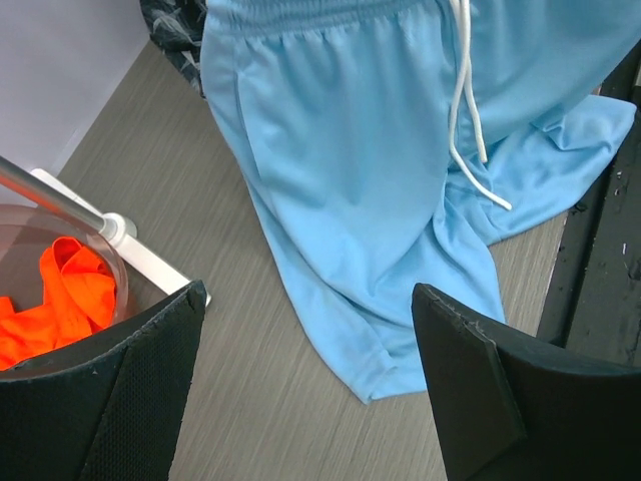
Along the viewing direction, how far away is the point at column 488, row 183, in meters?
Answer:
Around 0.468 m.
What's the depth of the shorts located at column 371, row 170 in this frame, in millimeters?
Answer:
Around 415 mm.
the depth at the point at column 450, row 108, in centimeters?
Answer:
Around 36.7 cm.
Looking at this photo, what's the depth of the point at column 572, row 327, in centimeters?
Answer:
Around 41.0 cm.
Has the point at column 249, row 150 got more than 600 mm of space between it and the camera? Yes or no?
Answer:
No.
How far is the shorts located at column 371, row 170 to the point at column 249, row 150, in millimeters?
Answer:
Around 127 mm.
